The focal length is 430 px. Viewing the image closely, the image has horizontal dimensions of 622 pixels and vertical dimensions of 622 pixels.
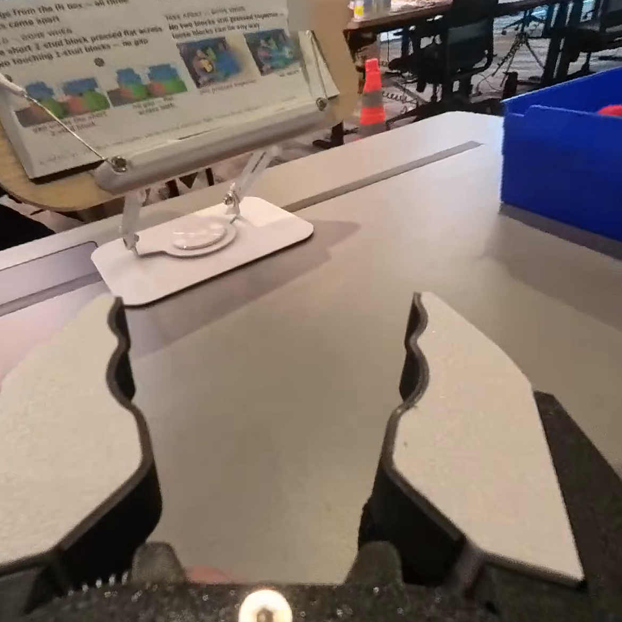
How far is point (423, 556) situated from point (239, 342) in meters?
0.276

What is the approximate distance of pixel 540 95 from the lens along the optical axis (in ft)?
1.512

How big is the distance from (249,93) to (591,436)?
13.78 inches

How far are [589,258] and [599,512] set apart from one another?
38.2 cm

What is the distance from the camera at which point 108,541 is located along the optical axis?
0.063 meters

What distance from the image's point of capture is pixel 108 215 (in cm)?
142.9

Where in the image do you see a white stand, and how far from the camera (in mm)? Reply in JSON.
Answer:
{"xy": [203, 248], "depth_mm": 458}

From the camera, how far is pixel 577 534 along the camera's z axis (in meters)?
0.065

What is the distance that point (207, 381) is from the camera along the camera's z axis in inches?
11.82

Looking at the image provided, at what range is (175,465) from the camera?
0.245 metres

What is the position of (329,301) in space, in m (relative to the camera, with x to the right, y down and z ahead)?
(0.013, -0.007, 0.369)

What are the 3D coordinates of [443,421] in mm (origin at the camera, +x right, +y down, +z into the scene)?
(24, 21, 82)

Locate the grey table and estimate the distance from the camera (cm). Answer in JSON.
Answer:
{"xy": [314, 391], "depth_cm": 28.6}

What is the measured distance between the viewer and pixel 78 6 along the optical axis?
11.77 inches

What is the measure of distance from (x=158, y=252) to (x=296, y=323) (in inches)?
8.37

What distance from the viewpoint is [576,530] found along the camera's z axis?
65 millimetres
